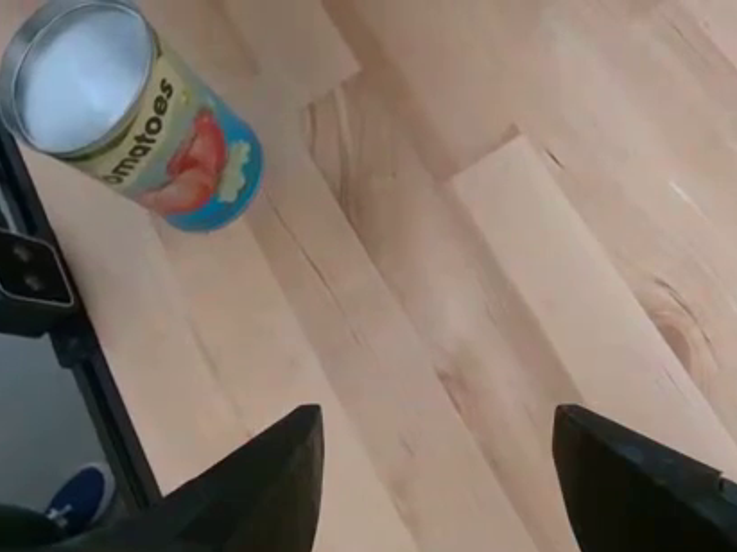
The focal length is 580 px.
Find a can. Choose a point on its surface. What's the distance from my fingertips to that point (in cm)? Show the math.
Where the fingertips would meet: at (447, 426), depth ≈ 10.9 cm
Can: at (106, 104), depth ≈ 21.4 cm
Ahead = object depth - fingertip depth = 21.4 - 10.9 = 10.5 cm
Right of the fingertips ≈ -11.5 cm
Down from the fingertips ≈ -10.0 cm
Total distance = sqrt(ahead^2 + right^2 + down^2) = sqrt(10.5^2 + (-11.5)^2 + (-10.0)^2) = 18.5 cm
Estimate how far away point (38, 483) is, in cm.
126.9
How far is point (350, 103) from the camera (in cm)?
30.0
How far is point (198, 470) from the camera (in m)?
0.289
